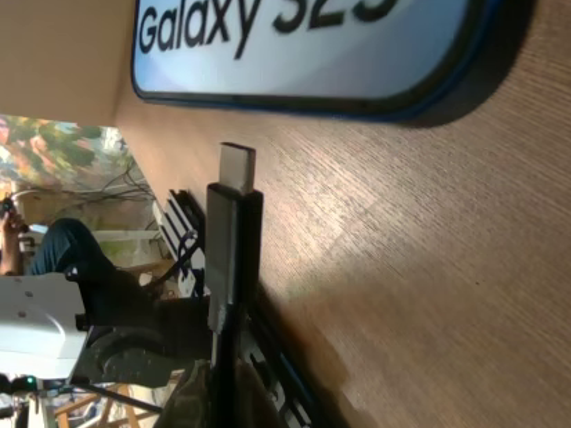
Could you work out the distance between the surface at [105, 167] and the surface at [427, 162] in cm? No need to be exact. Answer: From the surface at [105, 167] to the surface at [427, 162] it is 264 cm.
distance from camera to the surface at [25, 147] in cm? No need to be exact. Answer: From the viewpoint of this photo, the surface at [25, 147] is 236 cm away.
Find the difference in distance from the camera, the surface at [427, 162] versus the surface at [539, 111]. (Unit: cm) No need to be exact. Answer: The depth of the surface at [427, 162] exceeds that of the surface at [539, 111] by 5 cm.
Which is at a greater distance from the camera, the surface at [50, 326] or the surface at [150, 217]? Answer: Comparing the surface at [150, 217] and the surface at [50, 326], the more distant object is the surface at [150, 217].
